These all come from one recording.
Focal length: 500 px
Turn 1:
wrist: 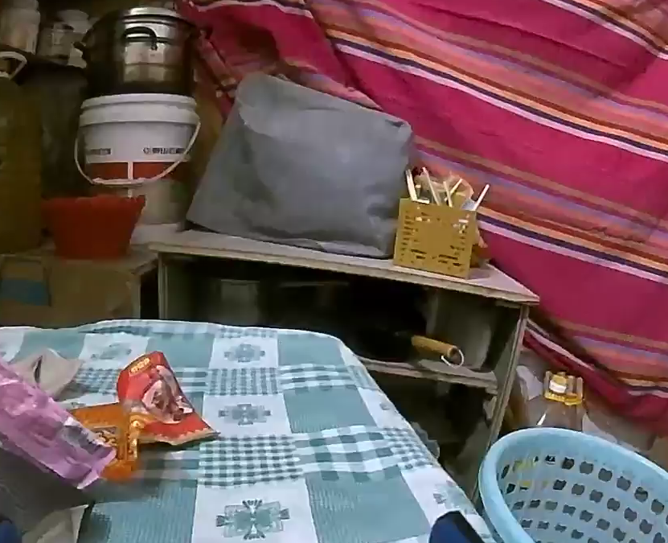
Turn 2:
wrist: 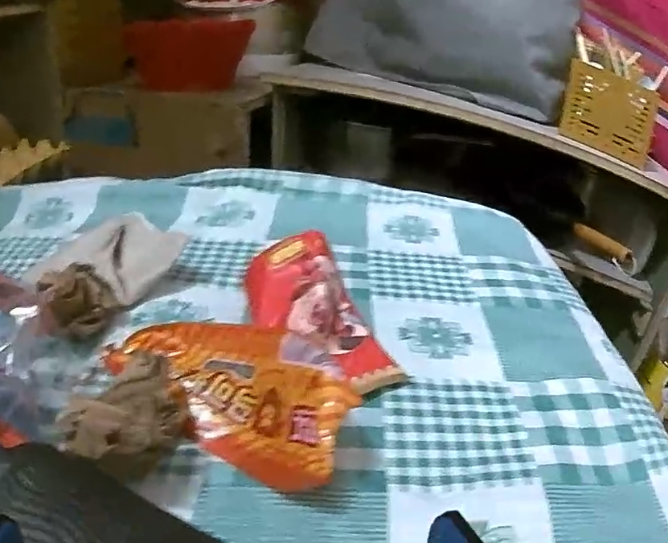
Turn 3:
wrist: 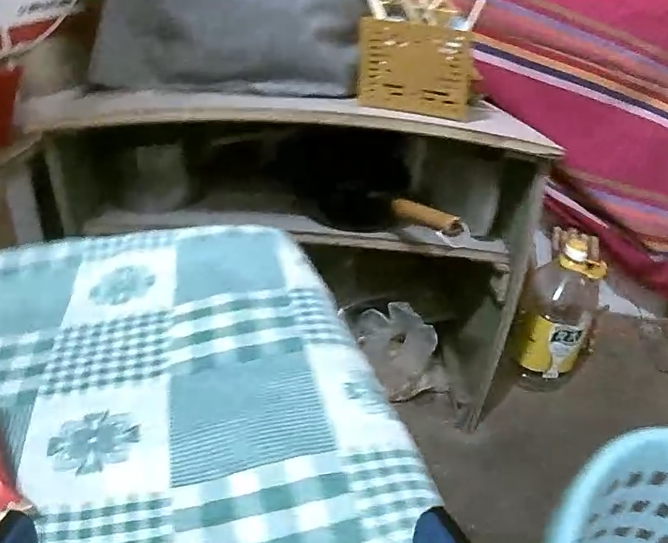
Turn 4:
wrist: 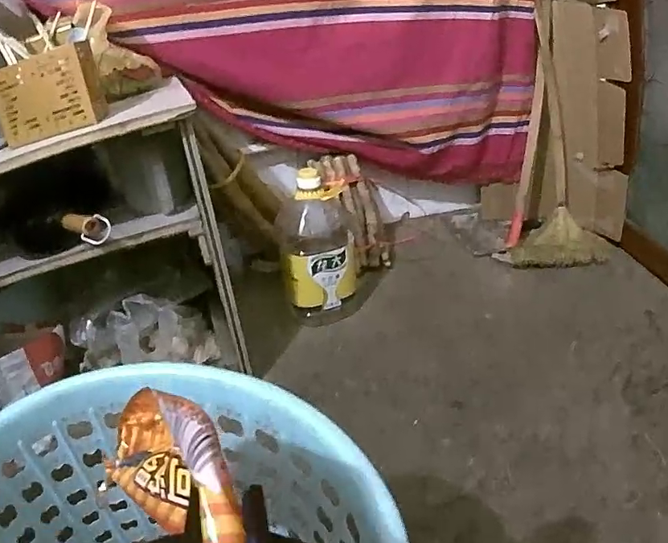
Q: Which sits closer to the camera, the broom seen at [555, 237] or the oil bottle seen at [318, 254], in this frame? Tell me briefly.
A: The oil bottle.
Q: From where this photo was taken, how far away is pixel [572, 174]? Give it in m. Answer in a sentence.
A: The camera is 1.343 meters from pixel [572, 174].
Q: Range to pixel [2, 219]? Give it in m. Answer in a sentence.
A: The depth is 0.855 meters.
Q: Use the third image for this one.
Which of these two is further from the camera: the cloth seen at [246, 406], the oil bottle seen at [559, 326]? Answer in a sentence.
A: The oil bottle, it's more distant.
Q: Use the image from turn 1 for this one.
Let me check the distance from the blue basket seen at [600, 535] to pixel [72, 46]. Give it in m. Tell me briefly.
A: Around 1.511 meters, point to point.
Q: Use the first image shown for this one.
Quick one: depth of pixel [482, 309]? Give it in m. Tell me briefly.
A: Somewhere near 0.986 meters.
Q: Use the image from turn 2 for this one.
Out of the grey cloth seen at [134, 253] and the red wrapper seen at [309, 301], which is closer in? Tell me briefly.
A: Closer: the red wrapper
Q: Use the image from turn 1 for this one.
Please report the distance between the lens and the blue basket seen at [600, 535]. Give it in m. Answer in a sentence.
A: Its depth is about 0.407 meters.
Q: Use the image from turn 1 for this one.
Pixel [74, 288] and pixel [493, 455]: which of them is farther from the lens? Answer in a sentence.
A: Pixel [74, 288] is the more distant one.
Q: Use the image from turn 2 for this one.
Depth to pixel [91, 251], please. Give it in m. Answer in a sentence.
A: Pixel [91, 251] sits about 0.291 meters away.
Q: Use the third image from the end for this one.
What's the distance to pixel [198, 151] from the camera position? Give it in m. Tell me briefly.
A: Maybe 0.710 meters.
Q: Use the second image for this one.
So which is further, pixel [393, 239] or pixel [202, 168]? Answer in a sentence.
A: Pixel [202, 168] is further away.
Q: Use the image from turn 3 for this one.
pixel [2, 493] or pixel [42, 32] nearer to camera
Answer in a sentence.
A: Pixel [2, 493] is in front.
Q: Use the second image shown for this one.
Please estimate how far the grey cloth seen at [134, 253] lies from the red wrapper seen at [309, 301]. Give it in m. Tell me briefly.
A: Approximately 0.127 meters.
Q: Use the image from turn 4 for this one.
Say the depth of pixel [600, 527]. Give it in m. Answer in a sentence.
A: Pixel [600, 527] sits about 0.655 meters away.
